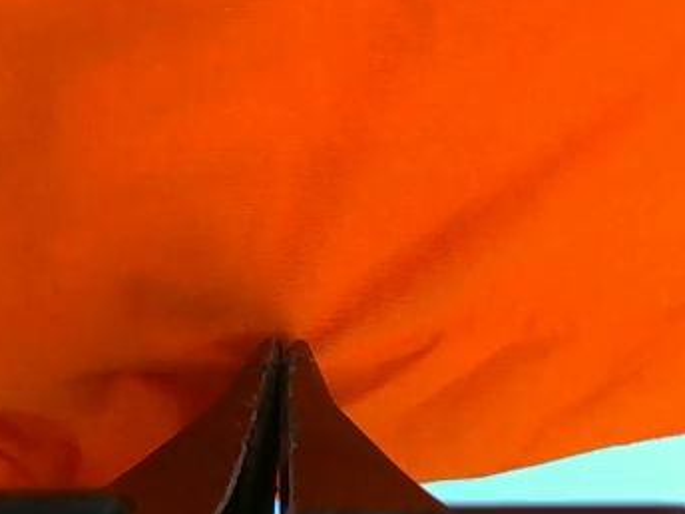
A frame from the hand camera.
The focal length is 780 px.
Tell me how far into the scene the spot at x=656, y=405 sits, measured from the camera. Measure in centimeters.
Relative to the camera, the spot at x=656, y=405 sits at a depth of 17.4 cm.
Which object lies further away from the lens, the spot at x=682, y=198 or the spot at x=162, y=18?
Of the spot at x=682, y=198 and the spot at x=162, y=18, the camera is farther from the spot at x=682, y=198.
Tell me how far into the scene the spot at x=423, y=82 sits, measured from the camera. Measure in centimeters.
The distance from the camera to the spot at x=423, y=82 is 13.8 cm.
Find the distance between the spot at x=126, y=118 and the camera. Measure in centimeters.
The estimated depth of the spot at x=126, y=118 from the camera is 12.7 cm.
